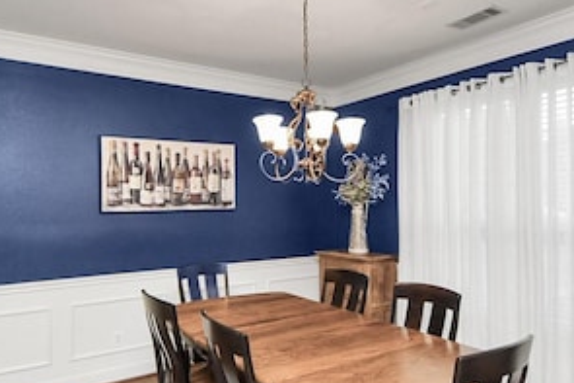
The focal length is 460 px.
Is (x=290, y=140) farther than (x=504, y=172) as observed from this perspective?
No

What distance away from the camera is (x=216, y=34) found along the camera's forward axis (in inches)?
134

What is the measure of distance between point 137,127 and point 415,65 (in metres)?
2.51

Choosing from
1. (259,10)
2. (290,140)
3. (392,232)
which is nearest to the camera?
(290,140)

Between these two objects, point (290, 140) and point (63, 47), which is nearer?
point (290, 140)

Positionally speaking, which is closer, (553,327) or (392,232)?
(553,327)

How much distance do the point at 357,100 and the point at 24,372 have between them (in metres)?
3.88

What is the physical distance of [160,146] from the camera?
4.03m

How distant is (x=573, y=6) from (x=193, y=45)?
8.66ft

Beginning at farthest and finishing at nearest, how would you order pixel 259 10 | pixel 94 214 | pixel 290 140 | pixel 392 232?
pixel 392 232
pixel 94 214
pixel 259 10
pixel 290 140

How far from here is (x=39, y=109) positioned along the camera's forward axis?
346 cm

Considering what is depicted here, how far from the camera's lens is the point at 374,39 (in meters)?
3.61

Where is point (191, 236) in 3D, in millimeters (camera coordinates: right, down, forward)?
(-888, 413, 4226)

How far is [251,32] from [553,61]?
2061 mm

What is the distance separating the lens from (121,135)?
384 centimetres

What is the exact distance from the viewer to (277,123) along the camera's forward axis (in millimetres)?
2264

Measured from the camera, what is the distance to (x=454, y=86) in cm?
382

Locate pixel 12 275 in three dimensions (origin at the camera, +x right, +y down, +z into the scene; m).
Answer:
(-2.04, 0.62, 3.34)

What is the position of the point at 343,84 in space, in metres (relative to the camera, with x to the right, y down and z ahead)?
(0.59, -1.14, 4.97)

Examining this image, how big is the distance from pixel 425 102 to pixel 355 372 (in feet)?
9.10

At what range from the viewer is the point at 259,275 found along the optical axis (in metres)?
4.64

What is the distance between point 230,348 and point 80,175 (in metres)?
2.51

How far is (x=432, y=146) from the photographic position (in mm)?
3965
